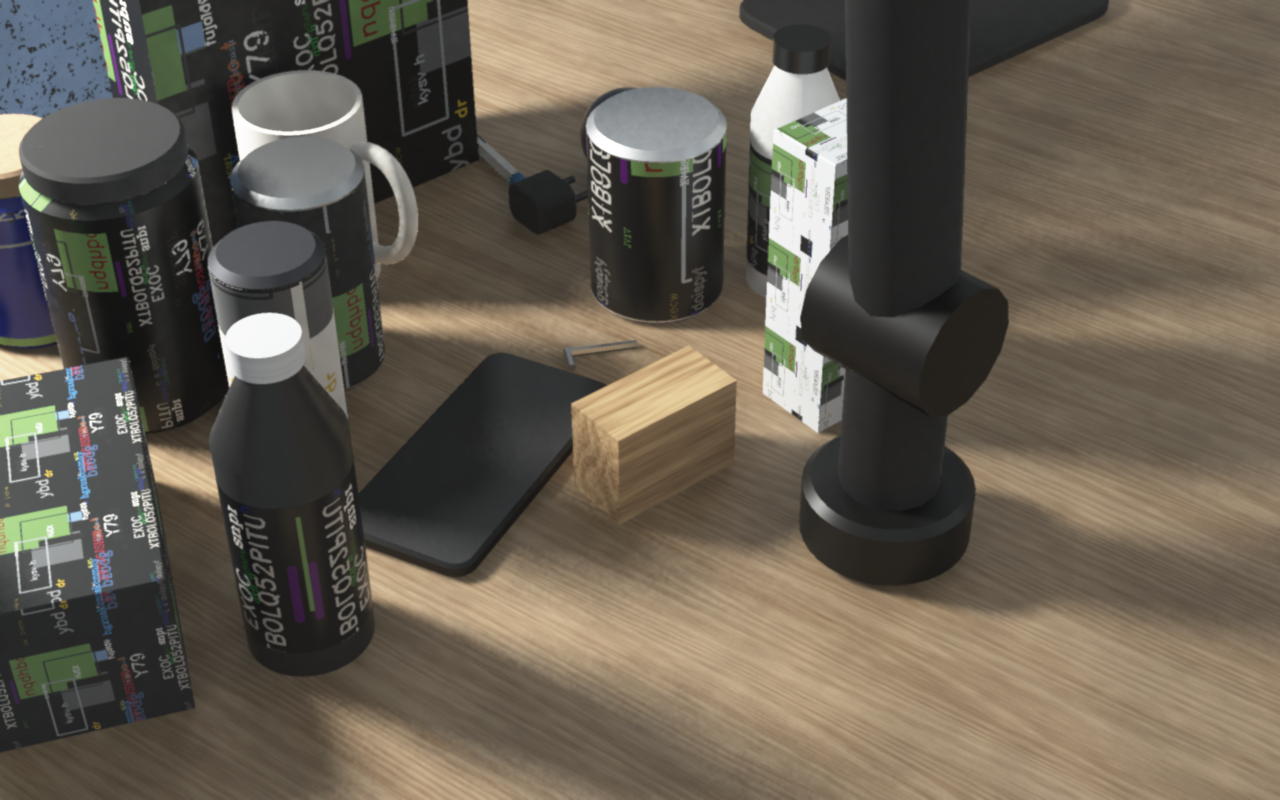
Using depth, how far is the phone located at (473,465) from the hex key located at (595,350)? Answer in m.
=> ~0.117 m.
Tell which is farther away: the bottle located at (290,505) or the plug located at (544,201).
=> The plug.
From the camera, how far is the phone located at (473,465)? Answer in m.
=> ~0.945 m.
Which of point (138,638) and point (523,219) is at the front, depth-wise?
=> Point (138,638).
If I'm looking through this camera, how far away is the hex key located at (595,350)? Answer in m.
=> ~1.027 m.
